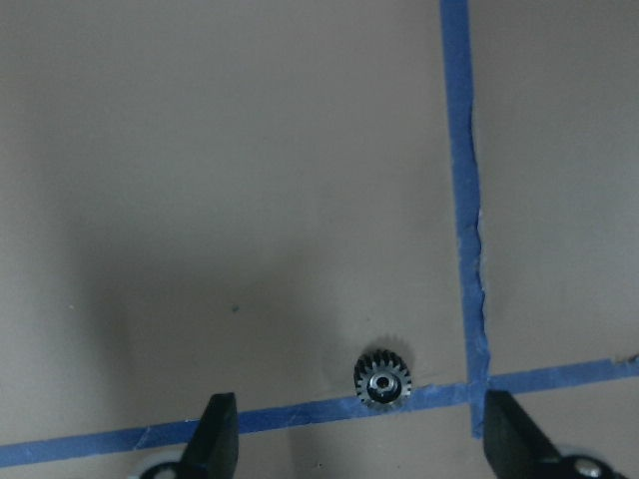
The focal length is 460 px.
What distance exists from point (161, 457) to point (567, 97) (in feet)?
0.695

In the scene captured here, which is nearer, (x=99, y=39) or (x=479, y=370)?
(x=99, y=39)

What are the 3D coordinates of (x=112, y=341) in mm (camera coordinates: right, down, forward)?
(-82, 39, 181)

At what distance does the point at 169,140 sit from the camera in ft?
0.545

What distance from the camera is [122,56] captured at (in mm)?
160

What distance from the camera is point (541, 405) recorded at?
0.192m

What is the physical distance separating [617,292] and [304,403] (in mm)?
132

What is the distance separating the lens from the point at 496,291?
0.181 m

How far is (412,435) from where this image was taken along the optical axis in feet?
0.634

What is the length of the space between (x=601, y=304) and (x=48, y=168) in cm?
21.6

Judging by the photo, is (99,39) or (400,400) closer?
(99,39)

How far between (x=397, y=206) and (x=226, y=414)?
0.093 metres

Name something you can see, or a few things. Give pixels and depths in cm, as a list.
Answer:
- bearing gear (381,377): 18.1 cm

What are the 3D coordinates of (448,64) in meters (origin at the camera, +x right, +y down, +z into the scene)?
(0.045, -0.062, 0.163)

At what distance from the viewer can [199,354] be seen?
0.601 feet

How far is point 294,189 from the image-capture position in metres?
0.171

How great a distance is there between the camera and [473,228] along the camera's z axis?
175 millimetres

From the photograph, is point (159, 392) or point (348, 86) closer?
point (348, 86)
